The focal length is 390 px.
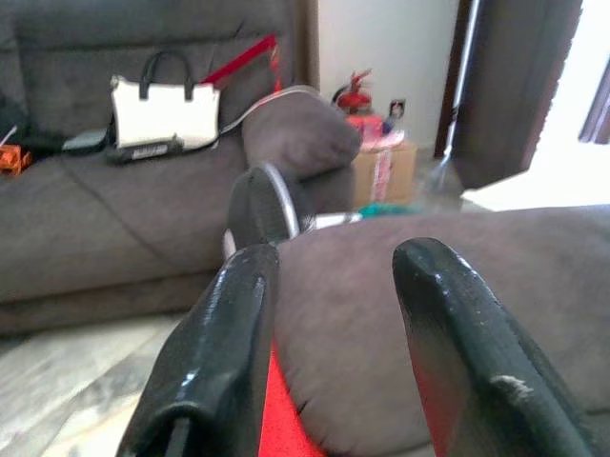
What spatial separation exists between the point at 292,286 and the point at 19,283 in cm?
79.7

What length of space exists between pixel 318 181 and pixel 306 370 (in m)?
0.588

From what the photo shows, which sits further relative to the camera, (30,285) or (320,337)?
(30,285)

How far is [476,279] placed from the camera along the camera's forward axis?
2.97 inches

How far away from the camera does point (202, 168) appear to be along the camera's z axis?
3.269 feet

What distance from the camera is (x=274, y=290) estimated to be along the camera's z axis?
87 millimetres

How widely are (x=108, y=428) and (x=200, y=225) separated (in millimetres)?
507

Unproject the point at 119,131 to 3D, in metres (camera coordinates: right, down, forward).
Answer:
(-0.529, -0.265, 1.087)

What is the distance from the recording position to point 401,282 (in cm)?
9.7

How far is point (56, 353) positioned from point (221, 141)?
2.482 ft

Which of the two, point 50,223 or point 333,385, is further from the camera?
point 50,223

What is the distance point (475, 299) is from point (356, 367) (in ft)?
1.152

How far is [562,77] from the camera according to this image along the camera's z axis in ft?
3.442

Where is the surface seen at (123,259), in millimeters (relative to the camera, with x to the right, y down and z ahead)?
(-434, 82, 913)

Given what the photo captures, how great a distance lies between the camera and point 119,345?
1.063m

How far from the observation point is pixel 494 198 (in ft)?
3.448

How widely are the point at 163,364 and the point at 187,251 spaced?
0.912 meters

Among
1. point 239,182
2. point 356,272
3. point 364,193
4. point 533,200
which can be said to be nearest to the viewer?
point 356,272

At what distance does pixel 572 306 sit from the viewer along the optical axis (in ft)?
1.463

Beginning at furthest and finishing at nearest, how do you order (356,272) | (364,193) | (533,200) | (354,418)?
(364,193)
(533,200)
(356,272)
(354,418)

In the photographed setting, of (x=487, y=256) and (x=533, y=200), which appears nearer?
(x=487, y=256)

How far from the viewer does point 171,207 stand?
0.909 m

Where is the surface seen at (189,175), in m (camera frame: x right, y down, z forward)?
(-0.293, -0.124, 0.966)
